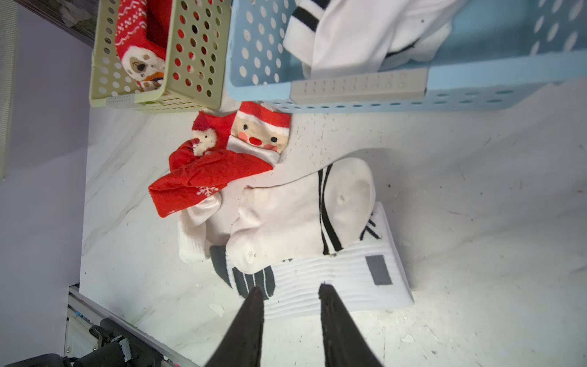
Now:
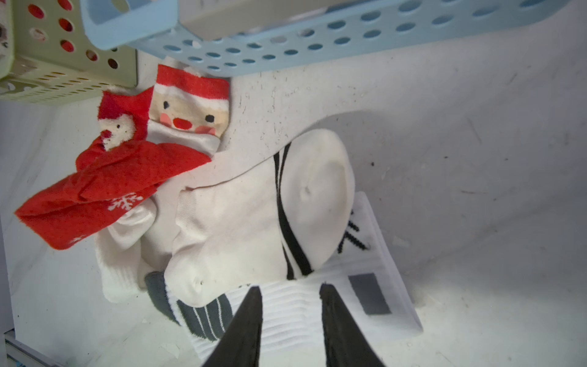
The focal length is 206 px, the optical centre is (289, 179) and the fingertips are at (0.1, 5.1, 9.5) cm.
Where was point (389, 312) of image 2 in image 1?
[391, 283]
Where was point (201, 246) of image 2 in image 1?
[256, 229]
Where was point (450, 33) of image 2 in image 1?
[447, 107]
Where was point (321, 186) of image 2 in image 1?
[352, 195]
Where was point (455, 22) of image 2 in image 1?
[448, 104]
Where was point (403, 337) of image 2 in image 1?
[400, 306]
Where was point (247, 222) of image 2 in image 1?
[294, 215]
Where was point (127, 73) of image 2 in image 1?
[215, 99]
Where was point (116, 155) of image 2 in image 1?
[212, 157]
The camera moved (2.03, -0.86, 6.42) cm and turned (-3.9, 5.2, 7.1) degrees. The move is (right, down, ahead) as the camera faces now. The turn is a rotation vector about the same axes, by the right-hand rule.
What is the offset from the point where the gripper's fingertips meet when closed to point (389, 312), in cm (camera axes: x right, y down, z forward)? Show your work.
Match in image 1: (391, 283)
Lens distortion: small
Corrected for the turn = (391, 283) rotated by (3.9, -5.2, -7.1) degrees = (376, 251)
Parallax in y = 251 - 312 = -61 px
Pixels from centre = 251 - 179 = 72 px
Depth = (focal length * move down - pixels from centre * move ahead) / parallax = (206 * (-0.86) - 72 * 6.42) / (-61) = (-177.16 - 462.24) / (-61) = -639.4 / (-61) = 10.5 cm
Right of the camera ~ 5.1 cm
Down from the camera ~ 6.3 cm
Offset = (right, down, depth) - fingertips = (5.1, 6.3, 10.5) - (0.1, 5.1, 9.5) = (5.0, 1.2, 1.0) cm
Would closing now pinch that exact spot? no
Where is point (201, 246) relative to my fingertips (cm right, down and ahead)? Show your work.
Match in image 1: (256, 229)
Lens distortion: small
Corrected for the turn = (256, 229) rotated by (3.9, -5.2, -7.1) degrees = (243, 220)
Parallax in x = 243 - 201 = 42 px
Pixels from centre = 243 - 289 = -46 px
Depth = (focal length * move right - pixels from centre * move ahead) / parallax = (206 * 2.03 - (-46) * 6.42) / 42 = (418.18 - (-295.32)) / 42 = 713.5 / 42 = 17.0 cm
Right of the camera ~ -7.3 cm
Down from the camera ~ 5.2 cm
Offset = (right, down, depth) - fingertips = (-7.3, 5.2, 17.0) - (0.1, 5.1, 9.5) = (-7.4, 0.1, 7.5) cm
Would closing now pinch that exact spot? no
